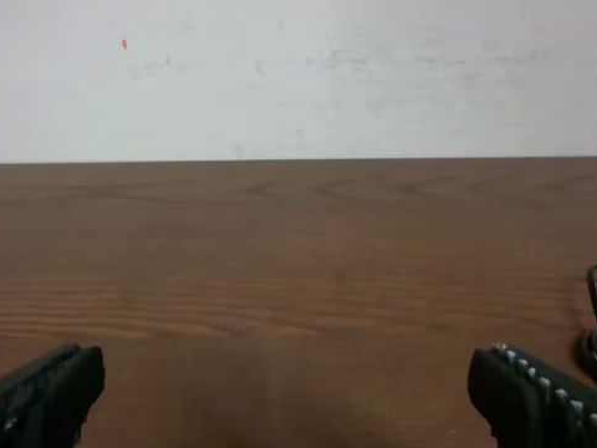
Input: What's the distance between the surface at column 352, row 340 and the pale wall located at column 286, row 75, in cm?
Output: It comes to 37.5 centimeters.
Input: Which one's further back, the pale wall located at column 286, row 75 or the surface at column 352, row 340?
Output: Looks like the pale wall located at column 286, row 75.
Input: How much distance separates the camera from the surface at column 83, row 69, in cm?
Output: Its depth is about 52.8 centimeters.
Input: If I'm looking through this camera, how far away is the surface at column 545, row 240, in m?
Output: Maybe 0.433 meters.
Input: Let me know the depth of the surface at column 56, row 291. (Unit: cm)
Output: The depth is 35.7 centimeters.
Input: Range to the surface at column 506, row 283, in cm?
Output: 37.3 centimeters.
